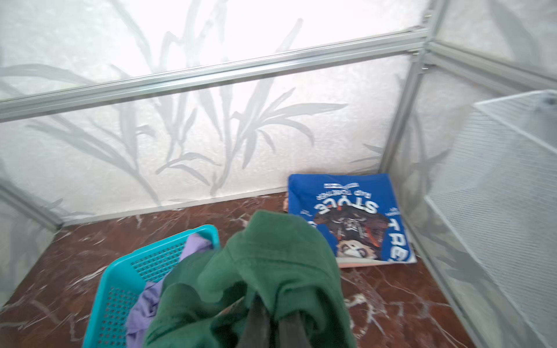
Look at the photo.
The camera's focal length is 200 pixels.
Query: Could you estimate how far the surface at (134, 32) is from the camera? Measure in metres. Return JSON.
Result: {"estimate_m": 0.404}
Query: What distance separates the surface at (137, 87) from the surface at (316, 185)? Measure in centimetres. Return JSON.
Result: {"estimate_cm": 48.9}
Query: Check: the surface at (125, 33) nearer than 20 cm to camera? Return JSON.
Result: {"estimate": false}
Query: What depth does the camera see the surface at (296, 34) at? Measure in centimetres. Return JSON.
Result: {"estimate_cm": 42.9}
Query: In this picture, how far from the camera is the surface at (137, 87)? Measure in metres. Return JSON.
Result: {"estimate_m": 0.453}
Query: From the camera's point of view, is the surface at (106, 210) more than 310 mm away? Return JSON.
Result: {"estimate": true}
